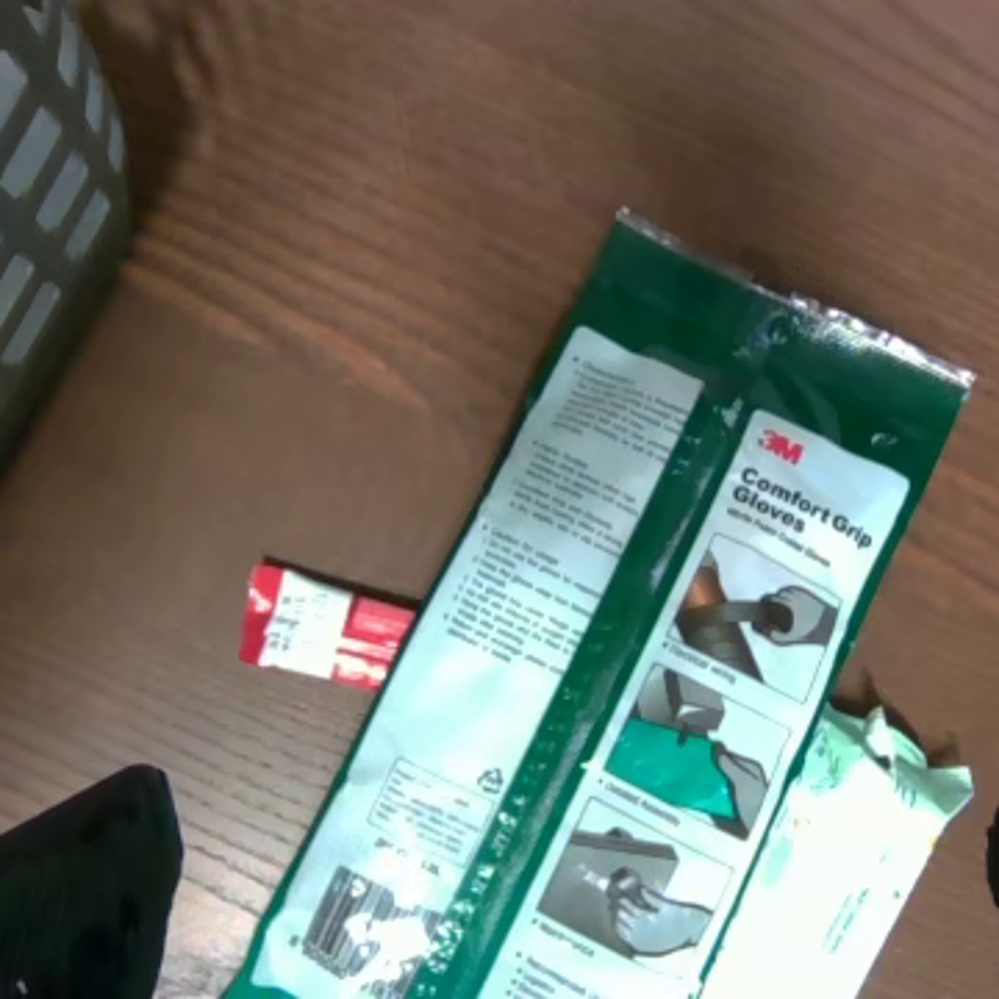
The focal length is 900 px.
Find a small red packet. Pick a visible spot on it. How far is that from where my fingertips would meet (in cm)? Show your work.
Where the fingertips would meet: pixel (570, 821), depth ≈ 9.5 cm
Small red packet: pixel (323, 628), depth ≈ 30.9 cm
Forward = object depth - fingertip depth = 30.9 - 9.5 = 21.4 cm
Right of the fingertips ≈ -8.7 cm
Down from the fingertips ≈ 0.9 cm
Distance = sqrt(forward^2 + right^2 + down^2) = sqrt(21.4^2 + (-8.7)^2 + 0.9^2) = 23.1 cm
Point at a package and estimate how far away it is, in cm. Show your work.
Position in the image: (567, 772)
Edges: (426, 603), (794, 772)
Apparent size = sqrt((794 - 426)^2 + (772 - 603)^2) = 405 px
Actual size ≈ 13.1 cm
Distance from the camera = focal length * actual size / apparent size = 900 * 13.1 / 405 = 29.1 cm
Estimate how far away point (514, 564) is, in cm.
29.7
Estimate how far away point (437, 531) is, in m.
0.320
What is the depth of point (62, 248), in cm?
27.3
